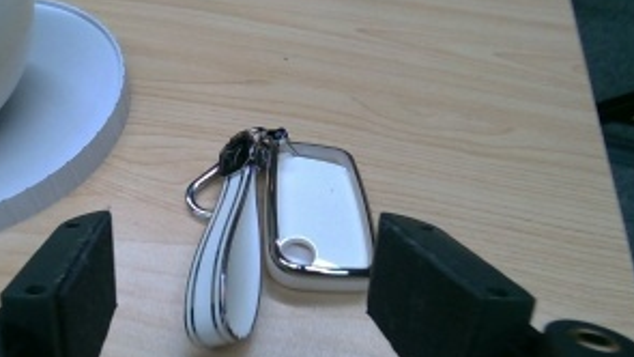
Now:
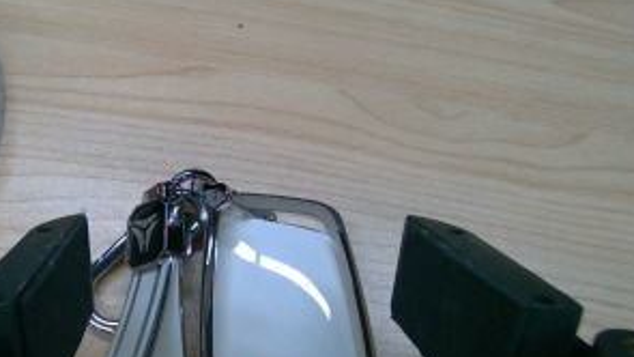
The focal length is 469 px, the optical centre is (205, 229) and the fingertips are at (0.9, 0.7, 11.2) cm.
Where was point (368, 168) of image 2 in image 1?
[370, 141]
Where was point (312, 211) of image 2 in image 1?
[335, 154]
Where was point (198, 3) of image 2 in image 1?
[257, 44]
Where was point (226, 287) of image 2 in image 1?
[283, 190]
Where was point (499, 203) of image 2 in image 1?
[456, 163]
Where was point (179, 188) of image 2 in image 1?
[254, 133]
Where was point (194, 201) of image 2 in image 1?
[264, 140]
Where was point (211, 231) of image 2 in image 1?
[273, 159]
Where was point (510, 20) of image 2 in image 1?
[465, 63]
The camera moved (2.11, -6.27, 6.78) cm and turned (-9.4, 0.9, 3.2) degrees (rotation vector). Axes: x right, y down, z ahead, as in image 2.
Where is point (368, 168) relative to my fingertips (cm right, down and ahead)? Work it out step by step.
Same point in image 1: (370, 141)
Lens distortion: small
Without the rotation = (370, 141) rotated by (9.4, -0.9, -3.2) degrees = (362, 49)
Parallax in y = 49 - 168 = -119 px
Pixels from centre = 49 - 229 = -180 px
Depth = (focal length · move down - pixels from centre · move ahead) / parallax = (469 · (-6.27) - (-180) · 6.78) / (-119) = (-2940.63 - (-1220.4)) / (-119) = -1720.23 / (-119) = 14.5 cm
Right of the camera = (x - centre x) · depth / focal length = (368 - 205) · 14.5 / 469 = 5.0 cm
Down from the camera = (y - centre y) · depth / focal length = (168 - 229) · 14.5 / 469 = -1.9 cm
Offset = (right, down, depth) - fingertips = (5.0, -1.9, 14.5) - (0.9, 0.7, 11.2) = (4.1, -2.6, 3.3) cm
Between the fingers? no
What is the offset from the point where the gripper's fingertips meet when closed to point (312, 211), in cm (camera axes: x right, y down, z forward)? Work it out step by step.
Same point in image 1: (335, 154)
Lens distortion: small
Without the rotation = (335, 154) rotated by (9.4, -0.9, -3.2) degrees = (326, 65)
Parallax in y = 65 - 211 = -146 px
Pixels from centre = 65 - 229 = -164 px
Depth = (focal length · move down - pixels from centre · move ahead) / parallax = (469 · (-6.27) - (-164) · 6.78) / (-146) = (-2940.63 - (-1111.92)) / (-146) = -1828.71 / (-146) = 12.5 cm
Right of the camera = (x - centre x) · depth / focal length = (312 - 205) · 12.5 / 469 = 2.9 cm
Down from the camera = (y - centre y) · depth / focal length = (211 - 229) · 12.5 / 469 = -0.5 cm
Offset = (right, down, depth) - fingertips = (2.9, -0.5, 12.5) - (0.9, 0.7, 11.2) = (2.0, -1.2, 1.3) cm
Between the fingers? no
